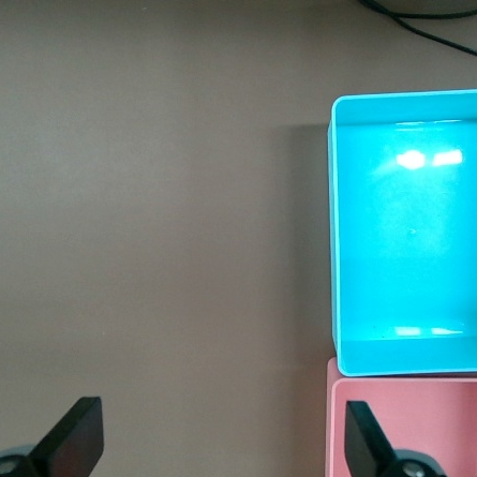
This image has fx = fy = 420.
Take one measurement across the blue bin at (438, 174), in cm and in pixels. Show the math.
Actual size: about 32.1 cm
Edge pixels: (439, 92), (446, 371)
Apparent size = sqrt((446 - 439)^2 + (371 - 92)^2) = 279 px
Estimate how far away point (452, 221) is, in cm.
56.3
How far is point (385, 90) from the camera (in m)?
0.546
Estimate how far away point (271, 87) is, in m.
0.550
